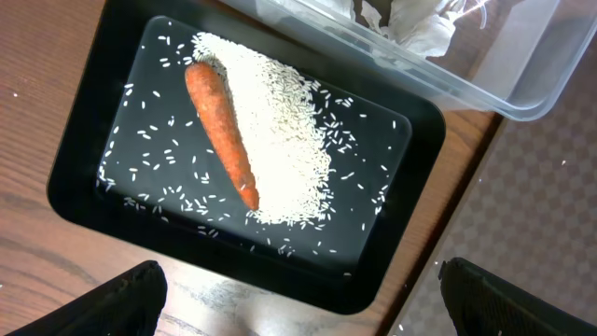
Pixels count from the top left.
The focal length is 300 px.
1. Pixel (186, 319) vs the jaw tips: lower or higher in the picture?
Pixel (186, 319) is lower in the picture.
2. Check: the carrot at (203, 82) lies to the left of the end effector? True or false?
True
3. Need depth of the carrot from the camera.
It's roughly 235 millimetres from the lens.
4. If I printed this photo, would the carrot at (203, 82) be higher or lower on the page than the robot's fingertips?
The carrot at (203, 82) is higher in the photo.
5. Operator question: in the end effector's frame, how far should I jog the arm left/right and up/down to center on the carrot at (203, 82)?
You'd move 75 millimetres left and 29 millimetres up.
